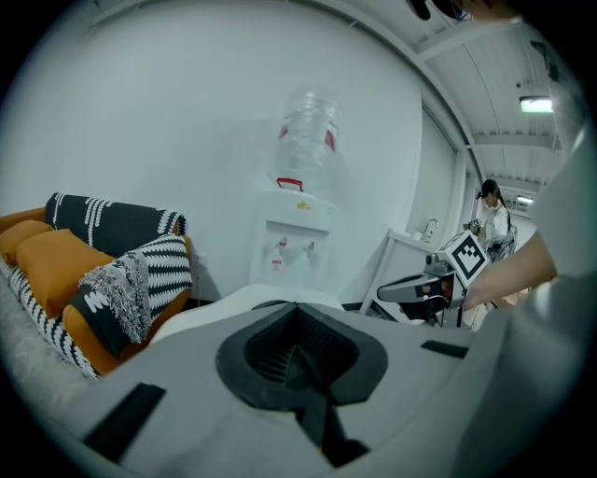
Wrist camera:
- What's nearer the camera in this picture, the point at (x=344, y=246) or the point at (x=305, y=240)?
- The point at (x=305, y=240).
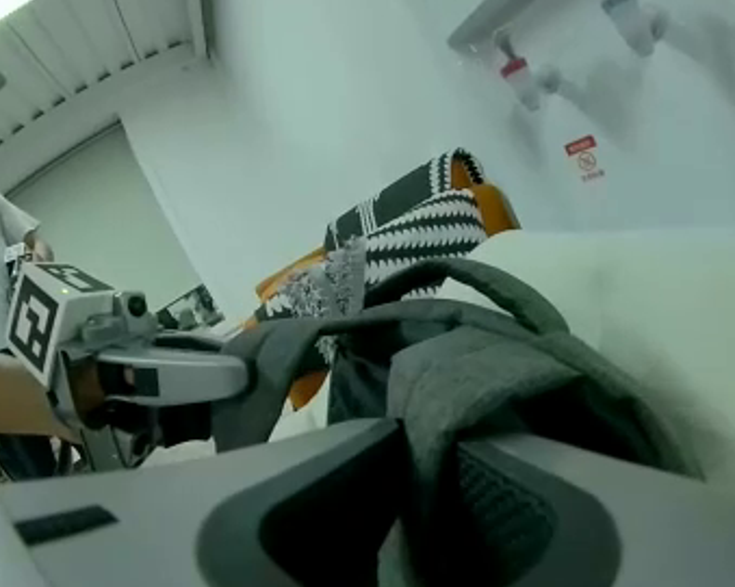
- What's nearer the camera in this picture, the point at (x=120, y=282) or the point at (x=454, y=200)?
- The point at (x=454, y=200).
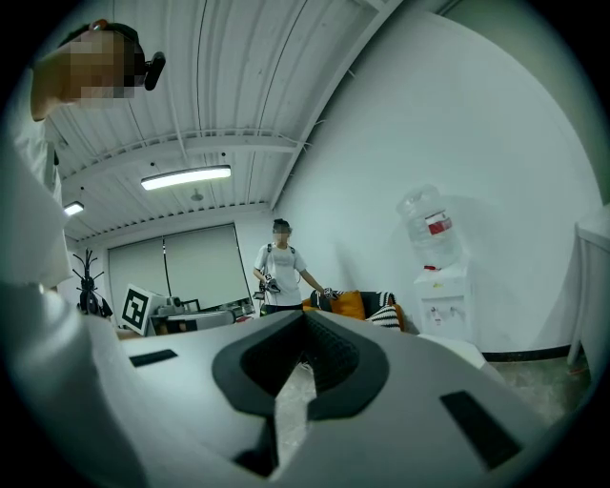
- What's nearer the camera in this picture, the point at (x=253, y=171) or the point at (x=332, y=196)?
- The point at (x=332, y=196).
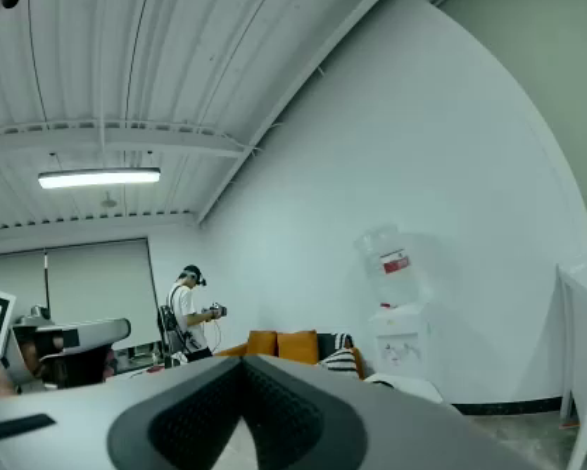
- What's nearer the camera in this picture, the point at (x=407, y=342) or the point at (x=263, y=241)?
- The point at (x=407, y=342).
